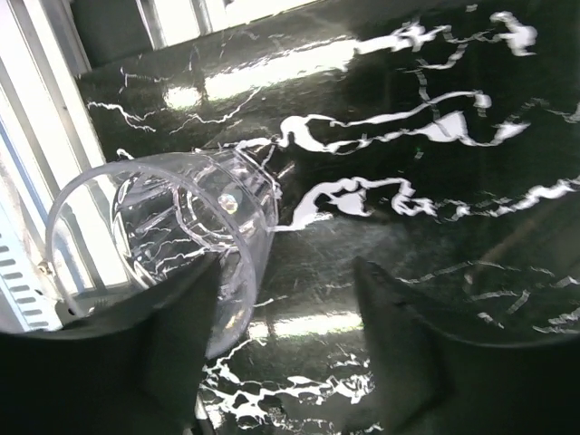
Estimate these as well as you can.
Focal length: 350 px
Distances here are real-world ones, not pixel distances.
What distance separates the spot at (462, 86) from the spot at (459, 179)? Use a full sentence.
The 3D distance between the spot at (462, 86) and the spot at (459, 179) comes to 4.7cm.
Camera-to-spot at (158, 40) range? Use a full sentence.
The depth of the spot at (158, 40) is 18.7cm.
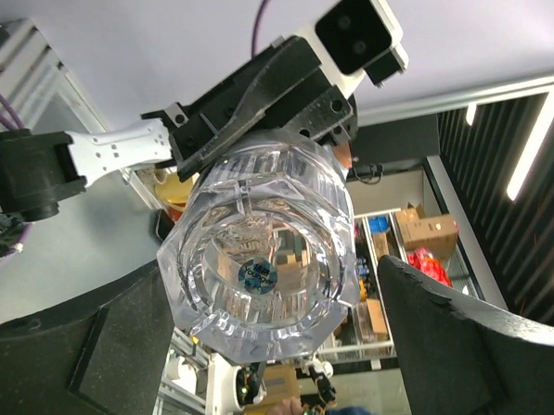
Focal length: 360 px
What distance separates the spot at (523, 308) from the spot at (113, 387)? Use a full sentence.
The 3D distance between the spot at (523, 308) and the spot at (113, 387) comes to 384.0cm.
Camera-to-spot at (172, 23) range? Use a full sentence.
The depth of the spot at (172, 23) is 58.2cm.
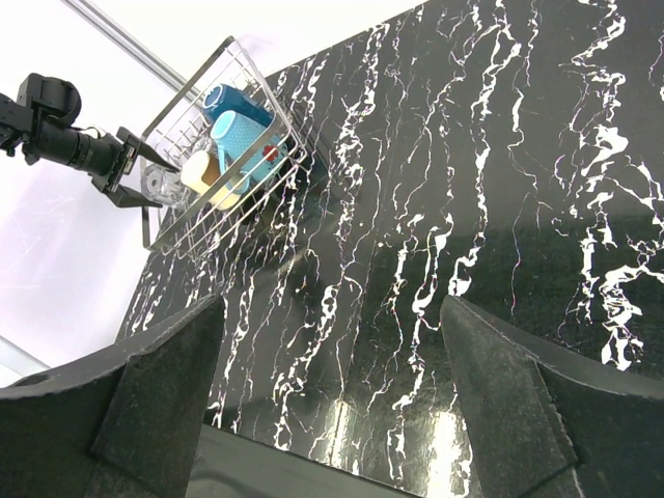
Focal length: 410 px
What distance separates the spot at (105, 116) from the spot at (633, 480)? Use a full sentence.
The 3D distance between the spot at (105, 116) and the spot at (633, 480) comes to 104.5cm.
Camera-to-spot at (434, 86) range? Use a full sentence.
The depth of the spot at (434, 86) is 56.8cm.
